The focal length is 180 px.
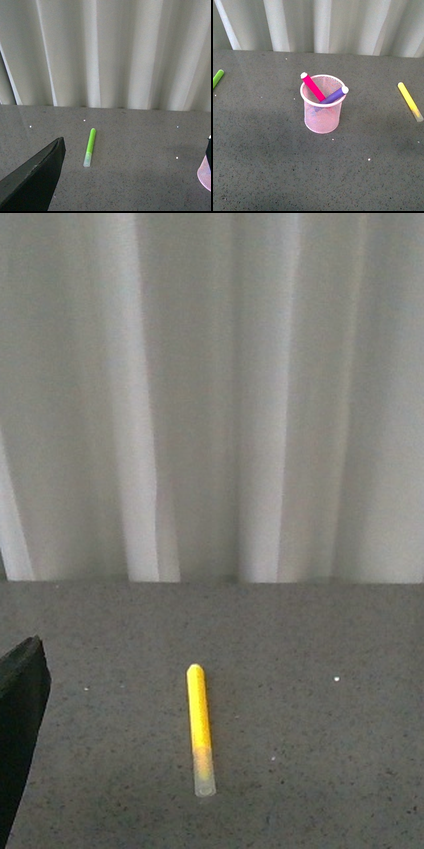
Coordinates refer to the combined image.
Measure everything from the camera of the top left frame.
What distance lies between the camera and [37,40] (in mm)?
572

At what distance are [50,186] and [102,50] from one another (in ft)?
1.625

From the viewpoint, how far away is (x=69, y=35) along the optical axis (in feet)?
1.798

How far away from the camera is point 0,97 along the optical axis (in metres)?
0.669

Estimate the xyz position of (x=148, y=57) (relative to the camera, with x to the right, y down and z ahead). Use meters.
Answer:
(0.134, -0.150, 0.541)

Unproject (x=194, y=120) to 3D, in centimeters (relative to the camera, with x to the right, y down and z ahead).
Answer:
(31.6, 5.2, 59.6)

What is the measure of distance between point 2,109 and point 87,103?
0.988 ft

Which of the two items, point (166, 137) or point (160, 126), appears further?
point (160, 126)

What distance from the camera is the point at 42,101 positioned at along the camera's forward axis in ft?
2.337

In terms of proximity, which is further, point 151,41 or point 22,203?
point 151,41

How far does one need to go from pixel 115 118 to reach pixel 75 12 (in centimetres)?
34.8

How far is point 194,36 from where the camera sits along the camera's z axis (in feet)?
1.644

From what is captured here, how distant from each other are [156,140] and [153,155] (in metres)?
0.061

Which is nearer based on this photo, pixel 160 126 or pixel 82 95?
pixel 160 126

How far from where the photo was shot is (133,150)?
1.554ft

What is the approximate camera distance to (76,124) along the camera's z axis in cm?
57.5

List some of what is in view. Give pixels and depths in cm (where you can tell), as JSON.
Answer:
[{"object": "pink cup", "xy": [206, 175]}, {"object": "lime-green marker", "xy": [89, 146], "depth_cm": 47.0}]

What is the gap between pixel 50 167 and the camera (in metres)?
0.084
